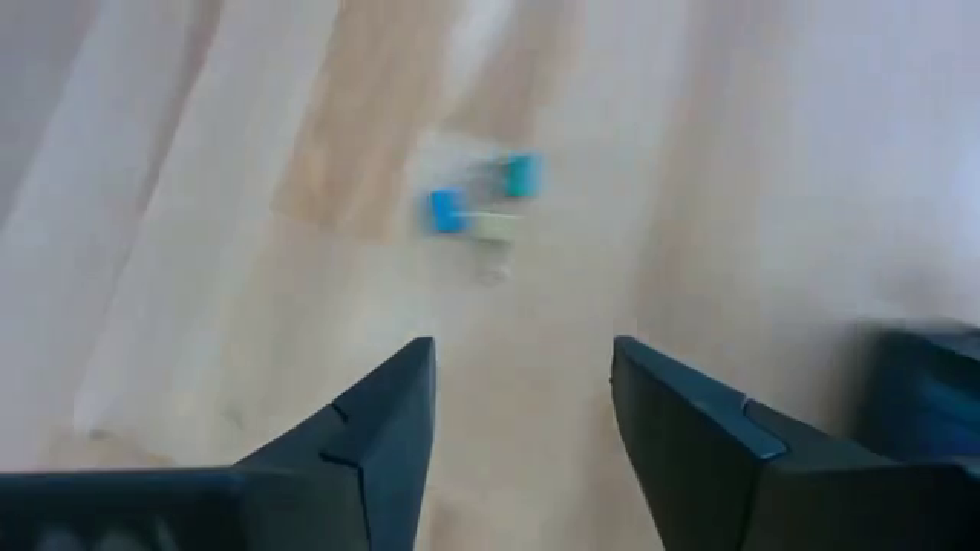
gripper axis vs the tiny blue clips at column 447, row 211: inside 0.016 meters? no
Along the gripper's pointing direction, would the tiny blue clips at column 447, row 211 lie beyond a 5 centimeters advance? yes
